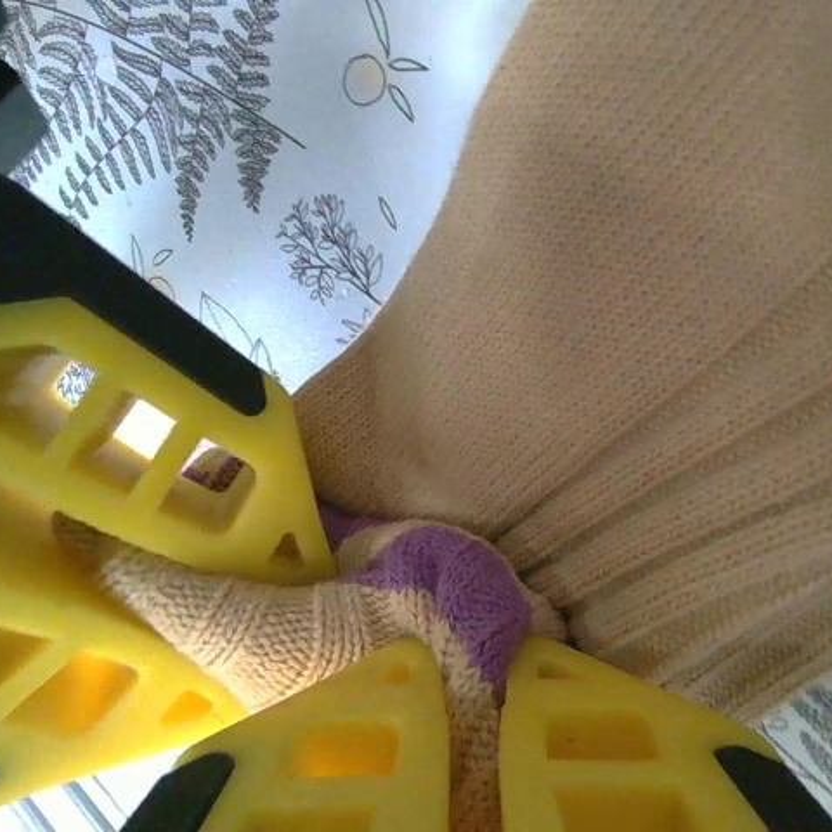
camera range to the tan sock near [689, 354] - 8.1 cm
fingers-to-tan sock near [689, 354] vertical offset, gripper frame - 4.4 cm up
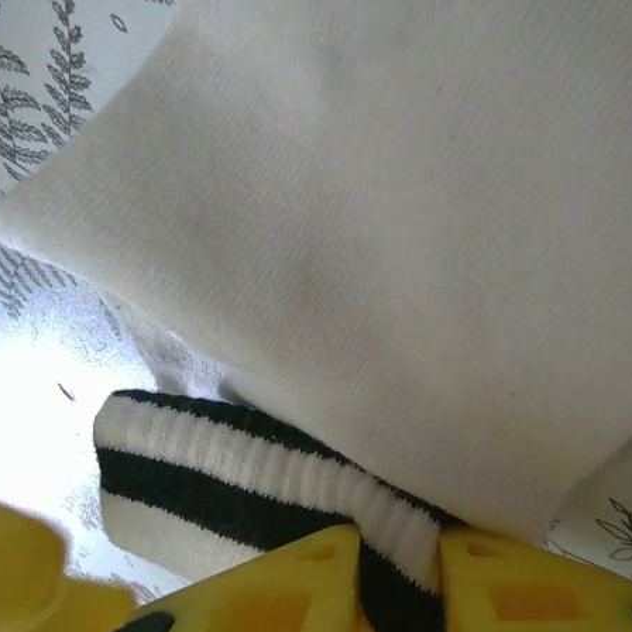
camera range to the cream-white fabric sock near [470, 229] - 7.2 cm
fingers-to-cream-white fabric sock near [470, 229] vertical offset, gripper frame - 5.4 cm up
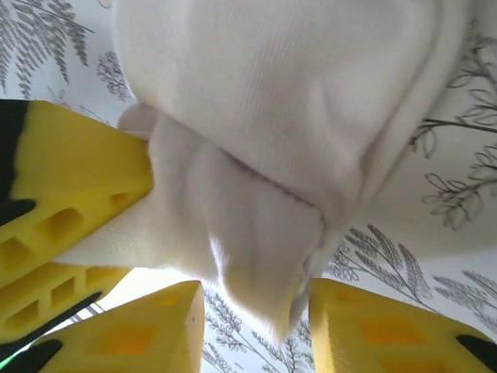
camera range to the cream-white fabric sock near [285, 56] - 8.7 cm
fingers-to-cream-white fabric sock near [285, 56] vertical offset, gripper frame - 5.6 cm up
